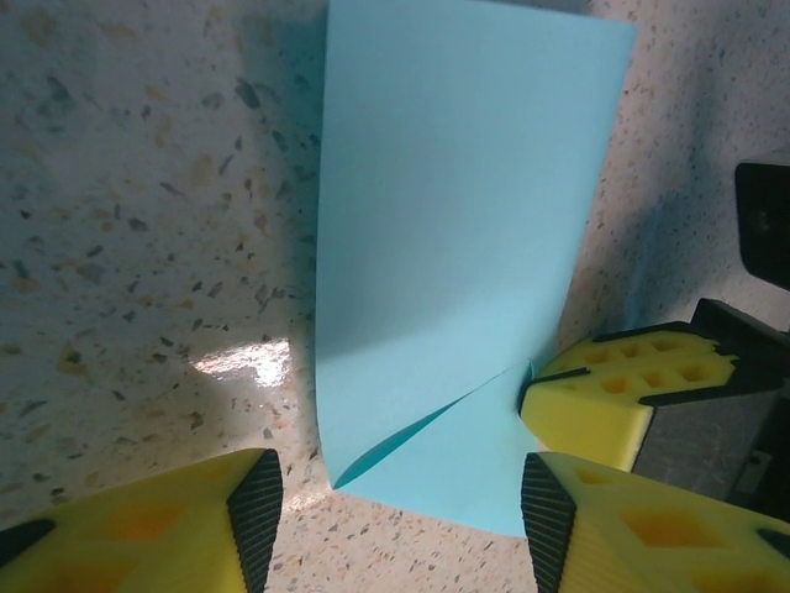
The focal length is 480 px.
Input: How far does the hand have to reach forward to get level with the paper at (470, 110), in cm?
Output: 5.1
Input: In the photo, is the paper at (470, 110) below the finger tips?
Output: no
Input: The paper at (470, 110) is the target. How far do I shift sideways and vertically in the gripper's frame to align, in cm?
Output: right 1.5 / up 6.1
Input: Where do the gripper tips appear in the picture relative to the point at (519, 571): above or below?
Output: above
